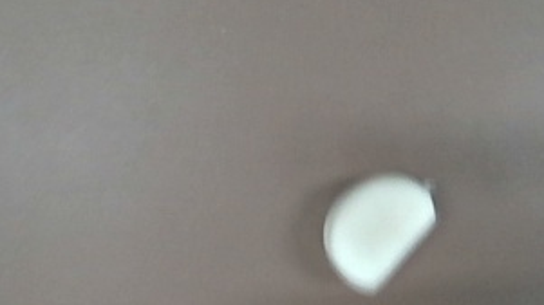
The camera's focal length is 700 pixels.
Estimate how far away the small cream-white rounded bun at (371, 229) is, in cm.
37.0
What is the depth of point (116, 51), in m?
0.378
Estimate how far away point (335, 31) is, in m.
0.381
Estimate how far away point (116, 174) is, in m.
0.389
